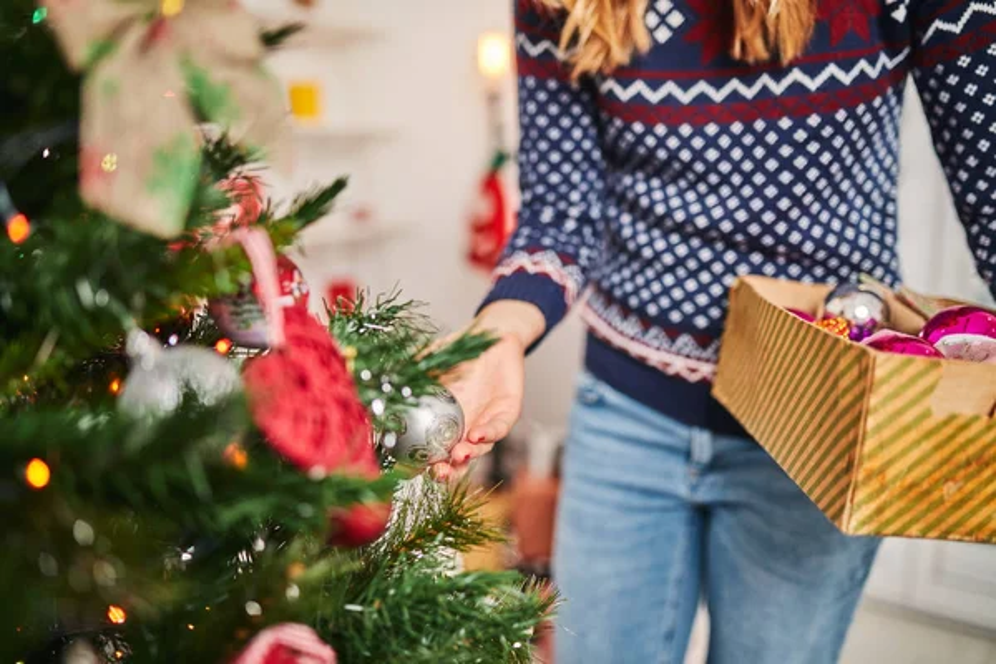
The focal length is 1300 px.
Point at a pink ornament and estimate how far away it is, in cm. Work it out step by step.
Position in the image: (249, 307)
Edges: (221, 331), (302, 276)
Span in pixels = √((302 - 221)² + (331 - 276)²) = 98 px
Actual span ≈ 5.9 cm
Depth = focal length · actual span / span in pixels = 1300 · 5.9 / 98 = 78.3 cm
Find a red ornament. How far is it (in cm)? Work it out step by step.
Position in the image: (311, 402)
Edges: (284, 309), (346, 472)
Span in pixels = √((346 - 284)² + (472 - 309)²) = 174 px
Actual span ≈ 8.9 cm
Depth = focal length · actual span / span in pixels = 1300 · 8.9 / 174 = 66.5 cm
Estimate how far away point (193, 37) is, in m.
0.642
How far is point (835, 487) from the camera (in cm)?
92.7
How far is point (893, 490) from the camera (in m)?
0.908
